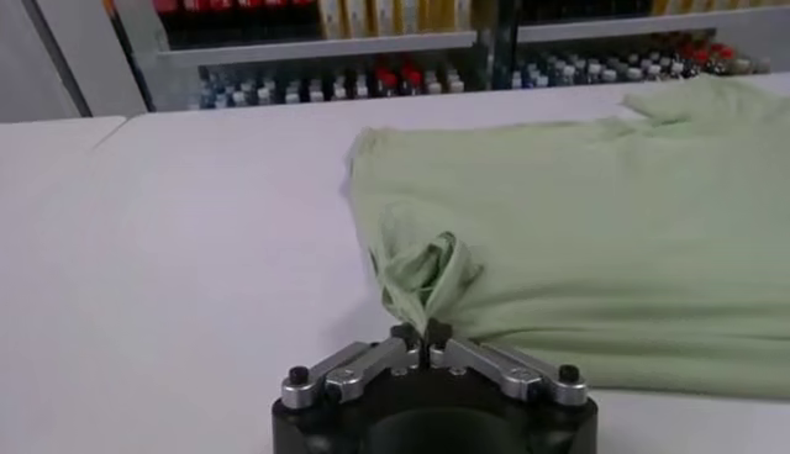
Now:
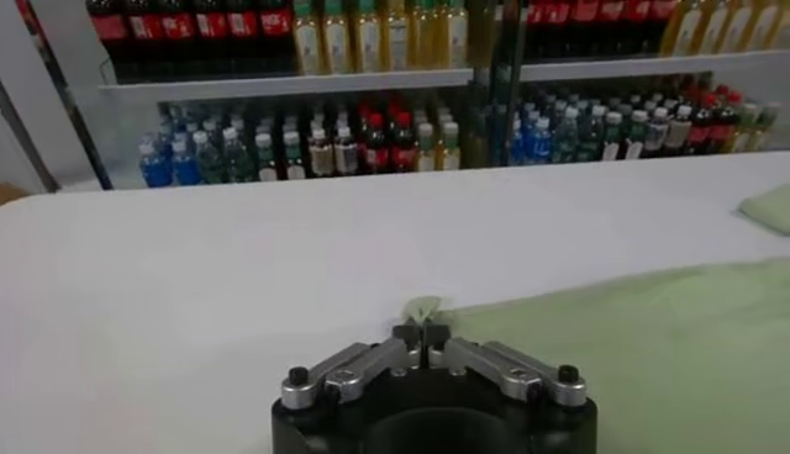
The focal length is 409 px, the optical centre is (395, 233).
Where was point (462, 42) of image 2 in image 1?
[466, 7]
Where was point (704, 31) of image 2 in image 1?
out of view
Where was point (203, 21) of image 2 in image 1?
out of view
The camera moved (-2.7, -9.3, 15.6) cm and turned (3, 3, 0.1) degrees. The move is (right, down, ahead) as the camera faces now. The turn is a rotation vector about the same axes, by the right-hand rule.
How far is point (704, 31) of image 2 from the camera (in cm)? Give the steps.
Match in image 1: out of view, so can't triangulate
Estimated depth ≈ 105.8 cm
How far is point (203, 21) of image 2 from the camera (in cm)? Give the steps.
Match in image 1: out of view, so can't triangulate
Estimated depth ≈ 89.3 cm
